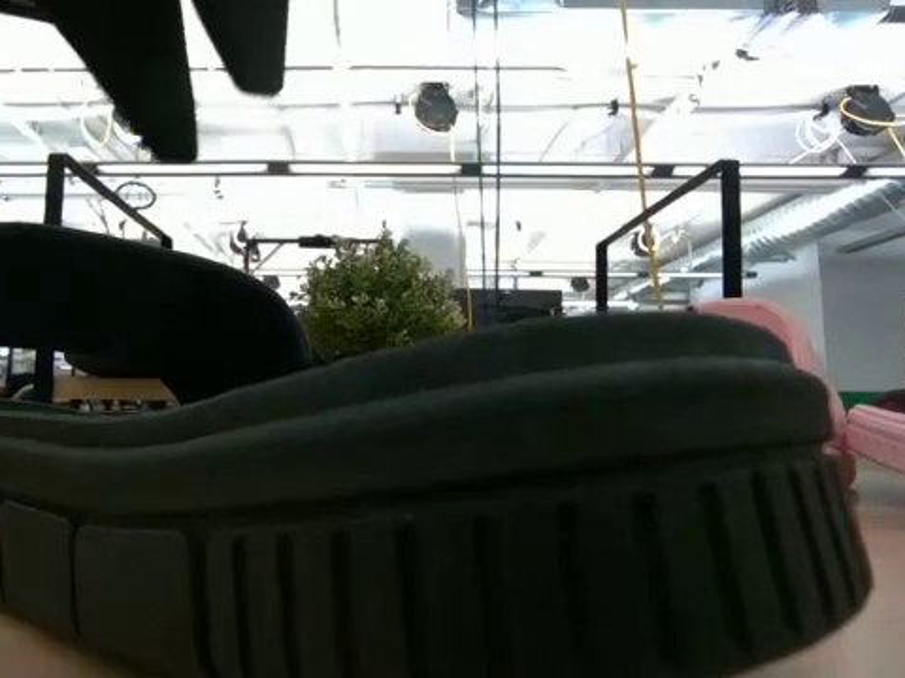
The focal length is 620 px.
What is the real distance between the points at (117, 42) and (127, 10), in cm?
1.2
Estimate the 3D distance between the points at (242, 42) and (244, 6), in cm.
0.7
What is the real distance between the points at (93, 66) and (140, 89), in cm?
1.4
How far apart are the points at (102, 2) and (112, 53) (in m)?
0.015
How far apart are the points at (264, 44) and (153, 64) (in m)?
0.044
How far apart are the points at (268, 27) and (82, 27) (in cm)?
5.2
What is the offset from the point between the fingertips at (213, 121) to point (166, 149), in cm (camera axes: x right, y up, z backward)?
-1.4, -0.4, -0.9
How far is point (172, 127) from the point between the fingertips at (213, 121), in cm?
1.8
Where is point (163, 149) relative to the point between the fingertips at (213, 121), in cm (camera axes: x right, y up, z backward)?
-1.5, -0.4, -0.9
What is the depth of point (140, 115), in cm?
15.6
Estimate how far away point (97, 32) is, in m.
0.152
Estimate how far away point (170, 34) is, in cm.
16.7
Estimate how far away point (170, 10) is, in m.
0.170
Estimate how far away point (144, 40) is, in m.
0.161
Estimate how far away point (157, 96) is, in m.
0.159
